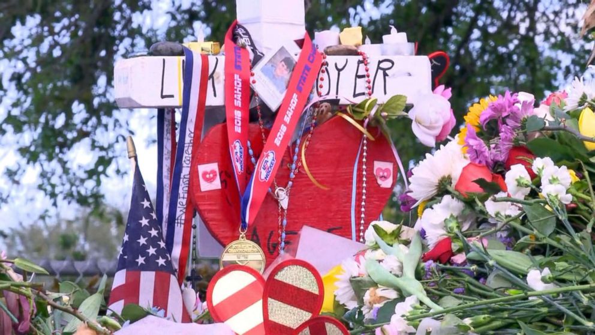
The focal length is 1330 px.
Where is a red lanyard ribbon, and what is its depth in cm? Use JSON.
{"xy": [281, 130], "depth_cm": 194.0}
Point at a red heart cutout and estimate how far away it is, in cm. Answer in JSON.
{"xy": [303, 192], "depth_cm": 196.8}
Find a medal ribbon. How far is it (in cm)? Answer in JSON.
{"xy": [185, 159], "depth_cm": 194.9}
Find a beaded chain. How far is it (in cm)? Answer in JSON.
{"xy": [292, 169], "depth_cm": 196.8}
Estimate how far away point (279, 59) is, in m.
1.970
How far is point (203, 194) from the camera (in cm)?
191.8
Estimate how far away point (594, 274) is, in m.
1.399
